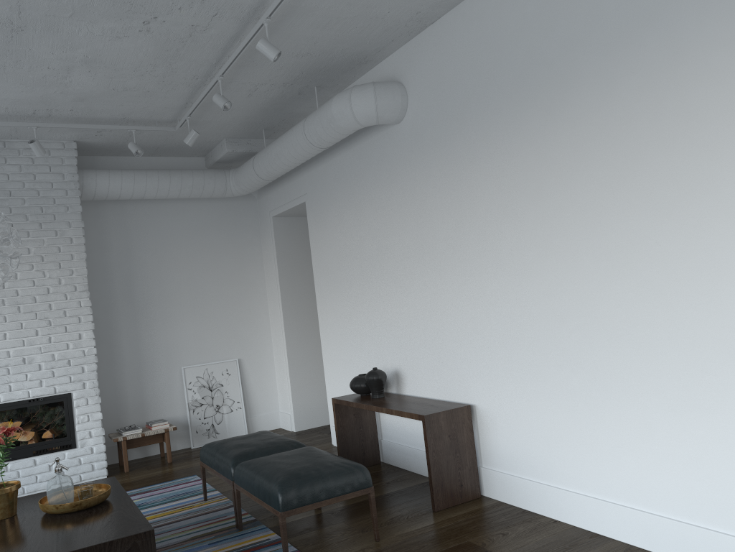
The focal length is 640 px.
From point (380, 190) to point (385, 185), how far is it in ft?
0.29

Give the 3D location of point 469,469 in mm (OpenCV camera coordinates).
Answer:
(674, 1283, 4223)

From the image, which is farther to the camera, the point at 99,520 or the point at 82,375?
the point at 82,375

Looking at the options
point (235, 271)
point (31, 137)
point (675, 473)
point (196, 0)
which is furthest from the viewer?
point (235, 271)

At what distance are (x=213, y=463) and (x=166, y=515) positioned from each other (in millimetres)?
531

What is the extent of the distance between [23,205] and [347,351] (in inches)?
129

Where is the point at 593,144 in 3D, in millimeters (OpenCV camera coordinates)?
(1167, -679, 3280)

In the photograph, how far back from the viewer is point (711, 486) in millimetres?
2872

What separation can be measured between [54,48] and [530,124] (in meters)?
3.04

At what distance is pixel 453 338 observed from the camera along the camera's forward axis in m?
4.46

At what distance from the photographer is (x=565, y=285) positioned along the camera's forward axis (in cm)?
352

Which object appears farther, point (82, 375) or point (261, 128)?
point (261, 128)

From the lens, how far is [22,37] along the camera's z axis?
12.8ft

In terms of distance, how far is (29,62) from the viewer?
4.25 meters

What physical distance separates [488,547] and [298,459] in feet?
4.00

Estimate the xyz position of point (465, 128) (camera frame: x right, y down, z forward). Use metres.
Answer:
(0.64, -0.96, 4.15)

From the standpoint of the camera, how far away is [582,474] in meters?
3.53

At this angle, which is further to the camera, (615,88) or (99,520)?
(99,520)

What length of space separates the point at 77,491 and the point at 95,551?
78 centimetres

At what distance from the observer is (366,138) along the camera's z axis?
17.3 ft

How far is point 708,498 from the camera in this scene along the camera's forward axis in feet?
9.49

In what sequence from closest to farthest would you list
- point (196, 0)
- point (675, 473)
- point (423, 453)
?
point (675, 473), point (196, 0), point (423, 453)

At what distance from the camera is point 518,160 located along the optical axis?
376 cm
